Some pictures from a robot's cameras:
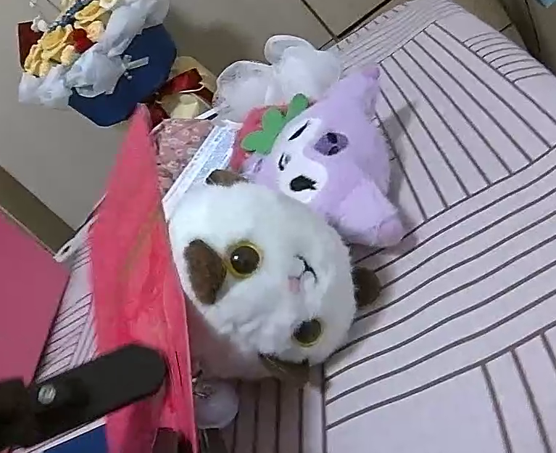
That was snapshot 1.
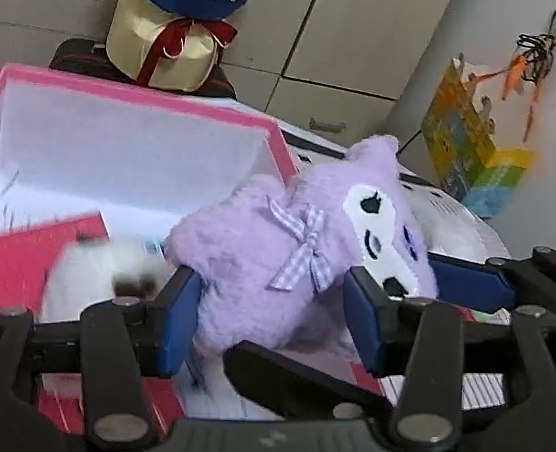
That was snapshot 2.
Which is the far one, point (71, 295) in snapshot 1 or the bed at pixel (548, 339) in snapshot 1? Point (71, 295) in snapshot 1.
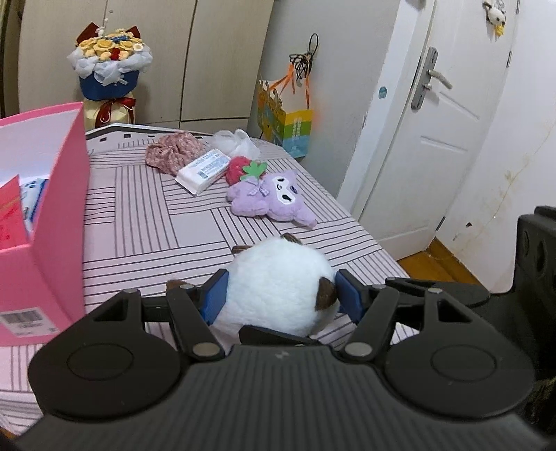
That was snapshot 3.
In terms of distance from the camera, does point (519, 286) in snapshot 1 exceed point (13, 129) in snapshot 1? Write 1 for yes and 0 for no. 0
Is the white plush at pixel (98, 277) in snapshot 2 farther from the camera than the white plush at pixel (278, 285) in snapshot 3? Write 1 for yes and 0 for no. 1
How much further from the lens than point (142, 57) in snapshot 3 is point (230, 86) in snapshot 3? Roughly 465 millimetres.
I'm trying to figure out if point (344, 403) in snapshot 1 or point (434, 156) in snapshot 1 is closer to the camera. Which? Point (344, 403) in snapshot 1.
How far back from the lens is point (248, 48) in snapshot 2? Roughly 1060 millimetres.
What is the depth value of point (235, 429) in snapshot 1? Roughly 190 millimetres.
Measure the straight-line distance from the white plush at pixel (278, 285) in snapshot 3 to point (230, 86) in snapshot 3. Roughly 1102 millimetres.
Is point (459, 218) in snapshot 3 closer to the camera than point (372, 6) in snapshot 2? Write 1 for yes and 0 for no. 0
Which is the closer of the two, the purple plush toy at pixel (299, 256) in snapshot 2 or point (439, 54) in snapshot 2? The purple plush toy at pixel (299, 256) in snapshot 2.
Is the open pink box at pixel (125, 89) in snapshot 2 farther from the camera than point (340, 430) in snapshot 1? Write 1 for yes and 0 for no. 1
